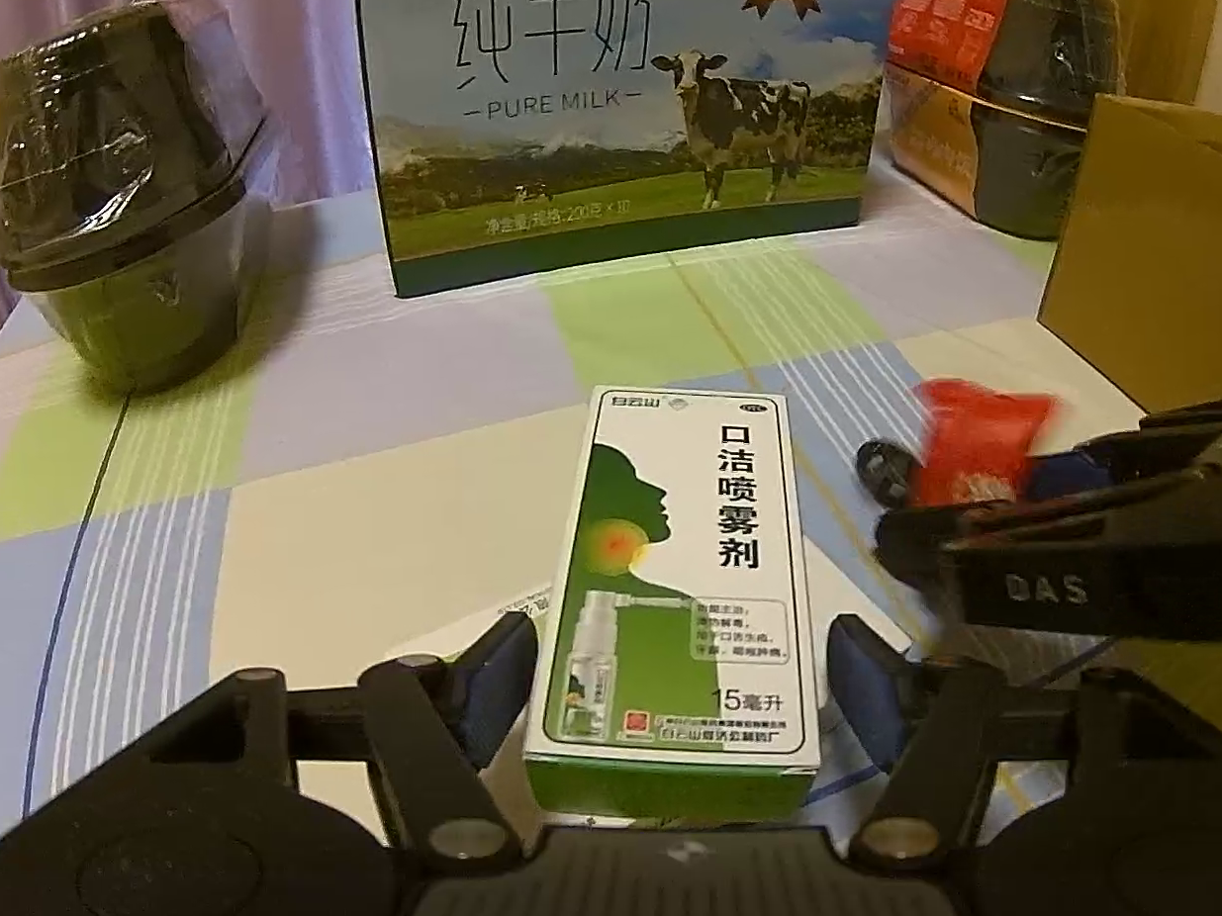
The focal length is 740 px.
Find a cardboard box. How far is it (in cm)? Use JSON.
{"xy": [675, 683], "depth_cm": 13.3}
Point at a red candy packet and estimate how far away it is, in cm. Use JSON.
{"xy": [987, 464], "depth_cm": 21.6}
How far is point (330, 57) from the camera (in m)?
1.023
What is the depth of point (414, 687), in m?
0.091
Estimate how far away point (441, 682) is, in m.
0.105
